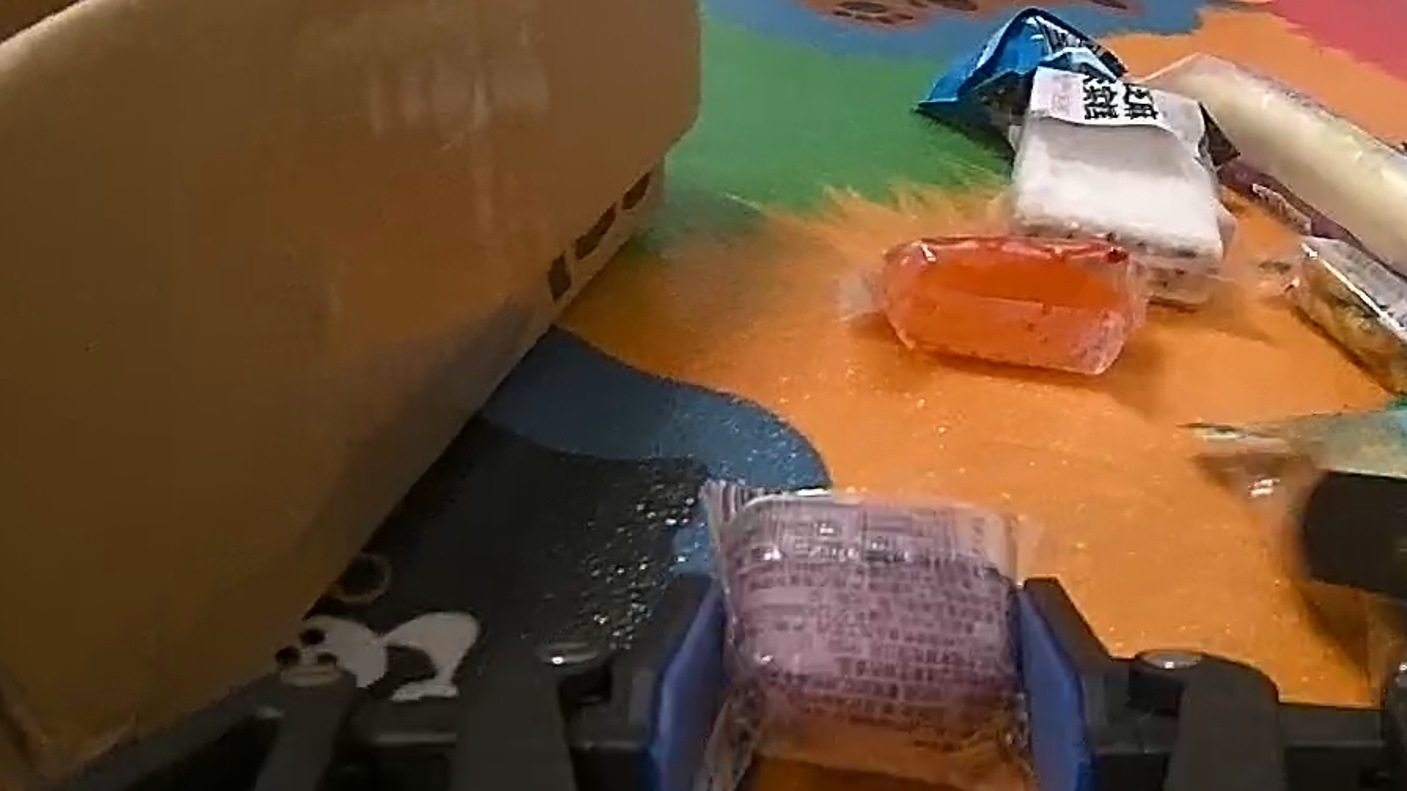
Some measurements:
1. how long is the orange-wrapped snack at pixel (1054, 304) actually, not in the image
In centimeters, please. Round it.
5
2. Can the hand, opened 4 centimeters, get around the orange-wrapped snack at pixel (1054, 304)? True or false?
True.
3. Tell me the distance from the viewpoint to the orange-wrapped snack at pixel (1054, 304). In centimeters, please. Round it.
23
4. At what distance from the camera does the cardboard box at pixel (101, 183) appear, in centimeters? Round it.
10
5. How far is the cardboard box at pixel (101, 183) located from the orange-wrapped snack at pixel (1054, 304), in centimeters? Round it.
18
